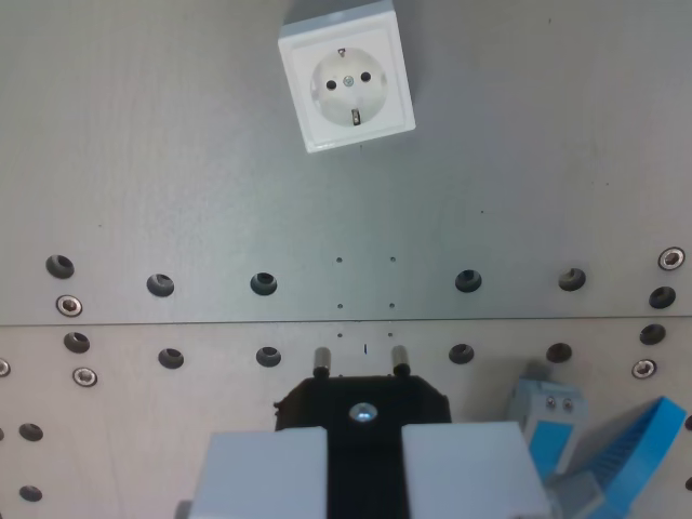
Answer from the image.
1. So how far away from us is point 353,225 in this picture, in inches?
16.9
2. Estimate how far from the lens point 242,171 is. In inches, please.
16.2
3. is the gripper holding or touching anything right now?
It doesn't appear to be holding anything.
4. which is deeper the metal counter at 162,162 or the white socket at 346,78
metal counter
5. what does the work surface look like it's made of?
It looks like metal plates.
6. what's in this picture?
A wrist-camera view of a metal work surface with holes and screws, a white power socket near the top, a gripper at the bottom and some blue and grey objects at the lower right.
